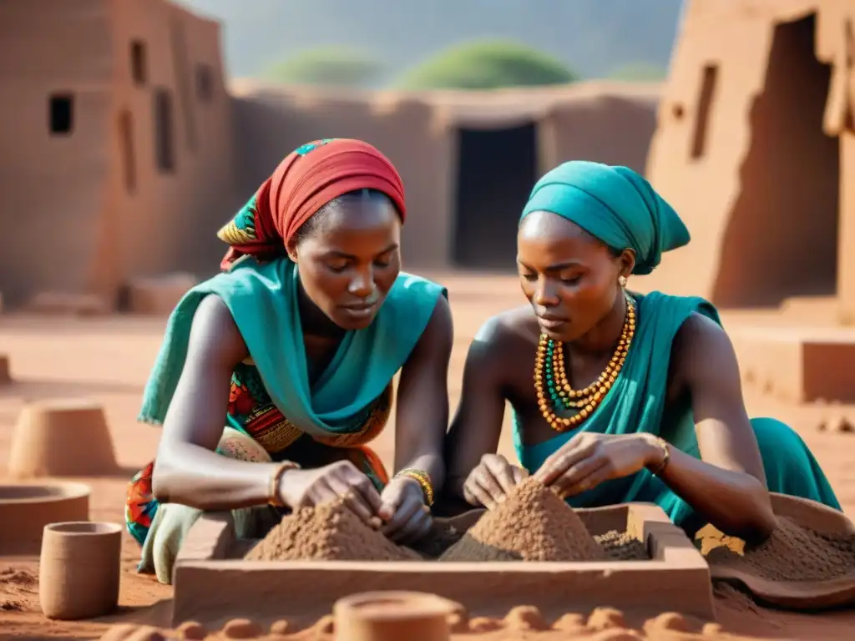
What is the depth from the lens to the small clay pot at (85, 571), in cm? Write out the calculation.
Edges: (80, 521), (80, 619)
Real span parallel to the image plane ≈ 24.4 cm
Apparent span = 619 - 521 = 98 px
Focal length ≈ 1270 px
Depth = focal length * real span / apparent span = 1270 * 24.4 / 98 = 316.2 cm
